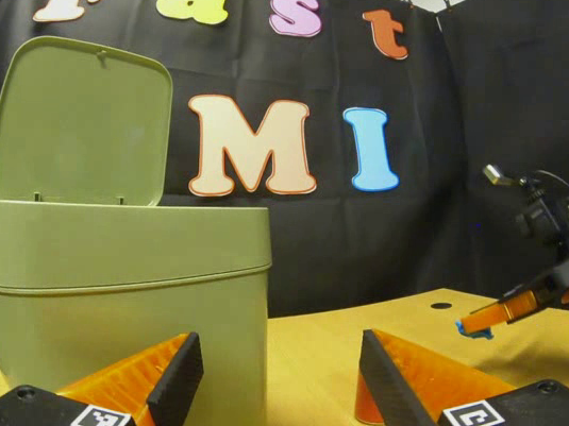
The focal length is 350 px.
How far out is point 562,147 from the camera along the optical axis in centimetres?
75.5

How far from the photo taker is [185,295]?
166mm

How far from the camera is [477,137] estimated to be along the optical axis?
0.945 m

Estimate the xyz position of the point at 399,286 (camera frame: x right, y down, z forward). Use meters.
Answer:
(0.343, 0.255, 0.949)

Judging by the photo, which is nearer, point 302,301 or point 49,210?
point 49,210

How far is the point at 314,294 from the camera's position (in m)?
0.853

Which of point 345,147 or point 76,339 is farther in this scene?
point 345,147

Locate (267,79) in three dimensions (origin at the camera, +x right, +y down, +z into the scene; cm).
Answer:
(-4.6, -41.2, 84.5)

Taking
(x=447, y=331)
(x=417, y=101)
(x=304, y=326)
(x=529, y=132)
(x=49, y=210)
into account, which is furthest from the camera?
(x=417, y=101)

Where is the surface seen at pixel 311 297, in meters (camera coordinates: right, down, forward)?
(0.069, 0.253, 0.850)

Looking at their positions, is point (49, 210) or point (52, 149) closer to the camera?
point (49, 210)

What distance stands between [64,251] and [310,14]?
3.545 feet

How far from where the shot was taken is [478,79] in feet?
3.041

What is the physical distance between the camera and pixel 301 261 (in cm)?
84.7

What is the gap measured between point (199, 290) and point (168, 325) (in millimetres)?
28

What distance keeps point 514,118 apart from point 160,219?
3.639 ft

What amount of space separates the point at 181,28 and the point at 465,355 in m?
1.071

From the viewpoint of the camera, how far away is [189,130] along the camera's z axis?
0.767 m

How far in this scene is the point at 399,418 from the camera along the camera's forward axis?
0.084 meters

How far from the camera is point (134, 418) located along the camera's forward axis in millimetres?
73

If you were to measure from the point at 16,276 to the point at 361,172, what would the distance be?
2.920 ft

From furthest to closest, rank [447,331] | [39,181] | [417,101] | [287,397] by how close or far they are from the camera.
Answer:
[417,101], [447,331], [287,397], [39,181]

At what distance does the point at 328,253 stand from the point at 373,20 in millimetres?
913
